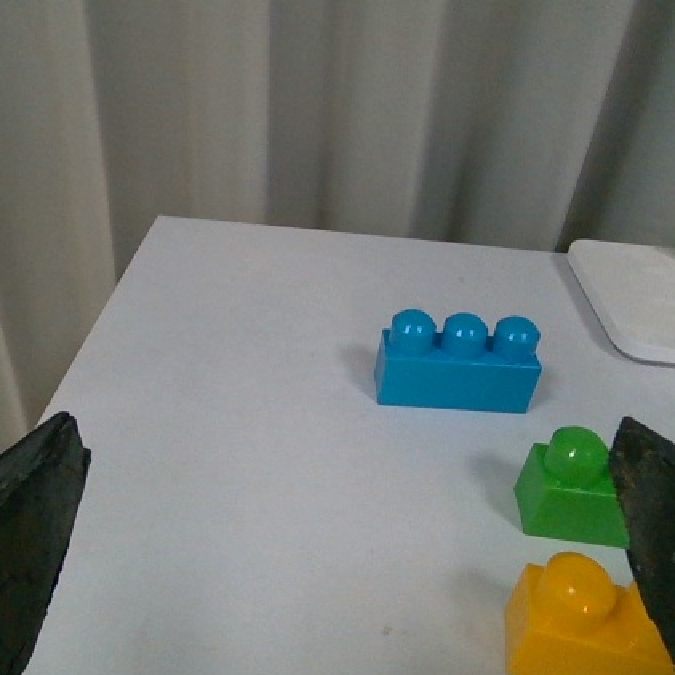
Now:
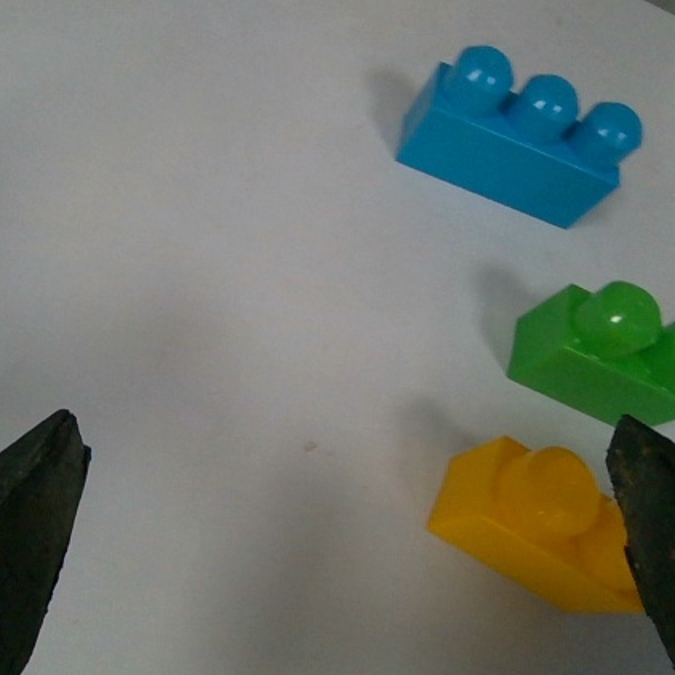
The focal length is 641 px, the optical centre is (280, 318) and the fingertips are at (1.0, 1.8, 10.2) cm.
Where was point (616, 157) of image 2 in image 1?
[529, 350]
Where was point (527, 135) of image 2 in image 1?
[460, 355]
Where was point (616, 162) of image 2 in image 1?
[531, 353]
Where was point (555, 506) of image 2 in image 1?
[579, 593]
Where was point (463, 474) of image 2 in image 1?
[513, 610]
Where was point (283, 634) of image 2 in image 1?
out of view
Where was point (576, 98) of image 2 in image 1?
[482, 321]
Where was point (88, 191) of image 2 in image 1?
[166, 489]
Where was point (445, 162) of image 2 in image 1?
[413, 393]
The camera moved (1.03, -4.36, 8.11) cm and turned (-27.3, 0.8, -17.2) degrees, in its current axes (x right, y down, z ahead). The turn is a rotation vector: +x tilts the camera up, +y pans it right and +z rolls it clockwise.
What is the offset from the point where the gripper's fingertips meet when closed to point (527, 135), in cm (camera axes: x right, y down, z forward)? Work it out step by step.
Match in image 1: (460, 355)
Lens distortion: small, but the shift is too small to rely on once the turn is undone
Estimated depth ≈ 27.4 cm
Right of the camera = (x - centre x) · depth / focal length = (527 - 280) · 27.4 / 641 = 10.6 cm
Down from the camera = (y - centre y) · depth / focal length = (135 - 318) · 27.4 / 641 = -7.8 cm
Offset = (right, down, depth) - fingertips = (10.6, -7.8, 27.4) - (1.0, 1.8, 10.2) = (9.6, -9.6, 17.2) cm
Between the fingers? no
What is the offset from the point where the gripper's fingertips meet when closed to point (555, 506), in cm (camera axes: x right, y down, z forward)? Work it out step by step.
Match in image 1: (579, 593)
Lens distortion: small
Corrected for the turn = (579, 593) rotated by (27.3, -0.8, 17.2) degrees = (497, 341)
Disparity in y = 341 - 506 = -165 px
Pixels from centre = 341 - 318 = 23 px
Depth = (focal length · move down - pixels from centre · move ahead) / disparity = (641 · (-4.36) - 23 · 8.11) / (-165) = (-2794.76 - 186.53) / (-165) = -2981.29 / (-165) = 18.1 cm
Right of the camera ≈ 7.9 cm
Down from the camera ≈ 5.4 cm
Offset = (right, down, depth) - fingertips = (7.9, 5.4, 18.1) - (1.0, 1.8, 10.2) = (6.9, 3.6, 7.9) cm
Between the fingers? no
